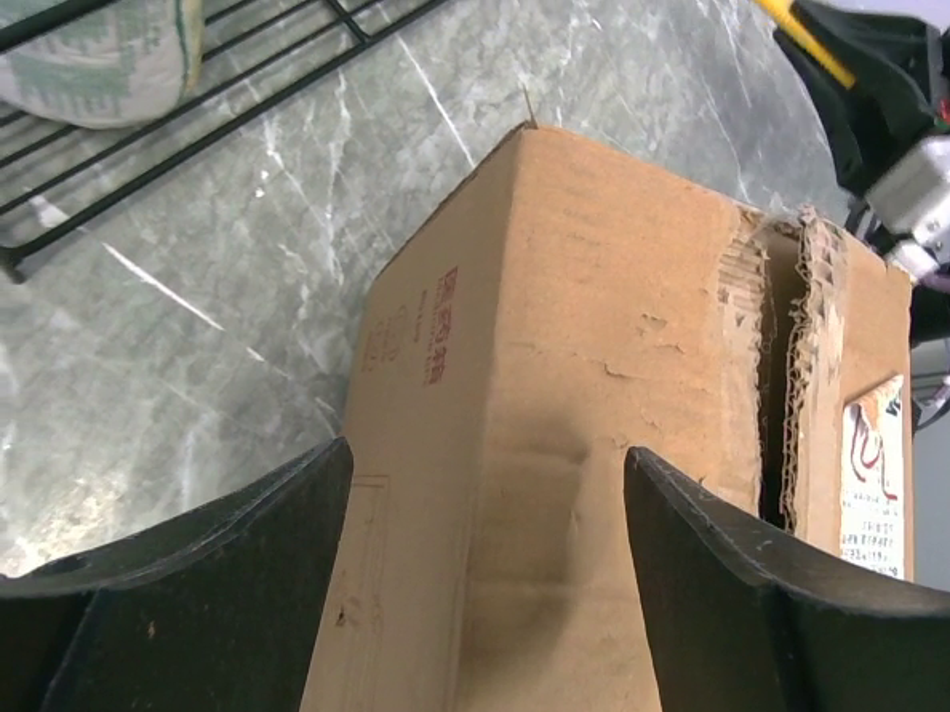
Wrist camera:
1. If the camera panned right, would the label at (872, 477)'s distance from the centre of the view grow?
no
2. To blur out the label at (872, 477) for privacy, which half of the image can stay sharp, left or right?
left
